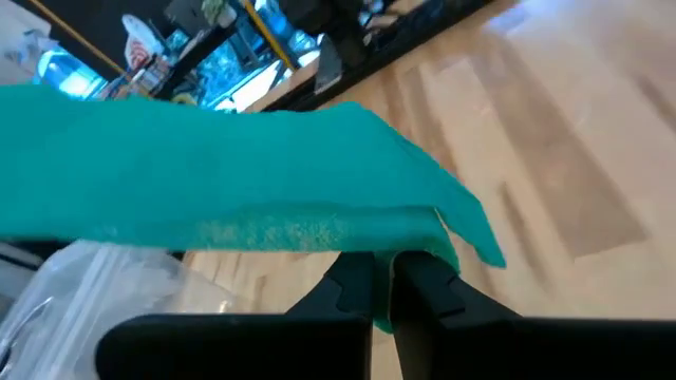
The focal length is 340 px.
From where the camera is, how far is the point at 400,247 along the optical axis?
9.1 cm

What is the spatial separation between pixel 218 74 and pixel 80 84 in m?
1.63

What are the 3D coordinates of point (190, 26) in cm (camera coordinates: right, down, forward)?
(-90.8, -100.7, 204.1)

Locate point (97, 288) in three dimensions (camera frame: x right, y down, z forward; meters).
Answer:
(-0.203, 0.079, 0.281)

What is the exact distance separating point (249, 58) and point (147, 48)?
97.0cm

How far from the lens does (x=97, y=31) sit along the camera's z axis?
9.985 feet

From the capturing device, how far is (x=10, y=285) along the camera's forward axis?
3757 millimetres

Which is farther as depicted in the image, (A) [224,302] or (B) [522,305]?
(A) [224,302]

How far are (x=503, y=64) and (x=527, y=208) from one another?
0.594 ft

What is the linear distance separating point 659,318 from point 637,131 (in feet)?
0.43

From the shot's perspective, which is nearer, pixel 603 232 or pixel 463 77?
pixel 603 232

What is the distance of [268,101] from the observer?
2.288 ft

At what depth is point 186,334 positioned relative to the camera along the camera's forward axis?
35 millimetres

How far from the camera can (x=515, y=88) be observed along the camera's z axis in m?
0.33

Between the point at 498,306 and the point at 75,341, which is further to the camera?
the point at 75,341

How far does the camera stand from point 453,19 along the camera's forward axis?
45.3 cm

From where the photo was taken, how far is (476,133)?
32.9cm

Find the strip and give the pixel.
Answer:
(211, 181)
